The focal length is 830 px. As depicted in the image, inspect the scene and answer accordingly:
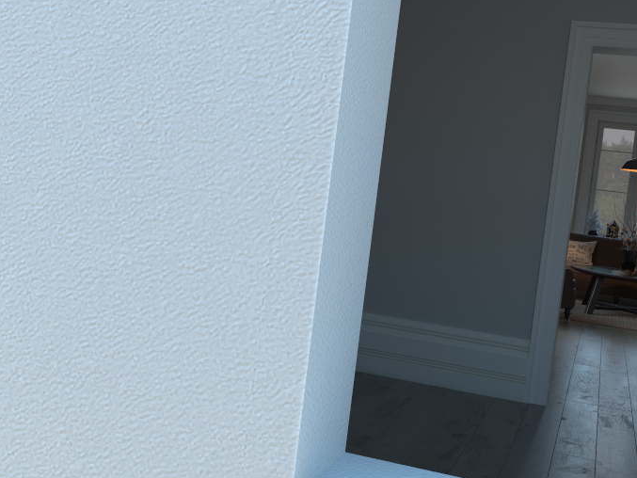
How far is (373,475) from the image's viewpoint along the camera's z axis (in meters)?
1.06

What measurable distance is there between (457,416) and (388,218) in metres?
1.30

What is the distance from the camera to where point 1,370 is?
3.53ft

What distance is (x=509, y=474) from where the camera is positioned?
350 centimetres

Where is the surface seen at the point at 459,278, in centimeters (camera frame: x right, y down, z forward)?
(84, 24, 492)

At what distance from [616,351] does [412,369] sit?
9.02 ft

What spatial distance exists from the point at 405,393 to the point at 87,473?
376cm

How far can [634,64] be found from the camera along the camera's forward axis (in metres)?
8.59

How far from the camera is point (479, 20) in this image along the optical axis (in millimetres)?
4836

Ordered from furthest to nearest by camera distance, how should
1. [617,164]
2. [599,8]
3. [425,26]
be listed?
1. [617,164]
2. [425,26]
3. [599,8]

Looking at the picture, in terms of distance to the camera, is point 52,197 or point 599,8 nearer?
point 52,197

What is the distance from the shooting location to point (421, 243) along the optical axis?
197 inches

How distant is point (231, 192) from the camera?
3.17 feet

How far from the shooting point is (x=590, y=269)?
934 centimetres

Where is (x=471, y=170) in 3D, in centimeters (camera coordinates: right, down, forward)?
(91, -40, 488)

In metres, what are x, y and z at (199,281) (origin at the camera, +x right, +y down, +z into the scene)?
(-0.14, 0.05, 0.98)

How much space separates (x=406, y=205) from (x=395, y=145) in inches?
14.6

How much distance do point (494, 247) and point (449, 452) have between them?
1.51m

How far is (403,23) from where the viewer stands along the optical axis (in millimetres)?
4991

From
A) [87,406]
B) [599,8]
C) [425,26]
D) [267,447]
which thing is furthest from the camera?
[425,26]

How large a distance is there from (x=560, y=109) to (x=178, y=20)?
401cm

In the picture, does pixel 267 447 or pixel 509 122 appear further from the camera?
pixel 509 122

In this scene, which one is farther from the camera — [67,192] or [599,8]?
[599,8]
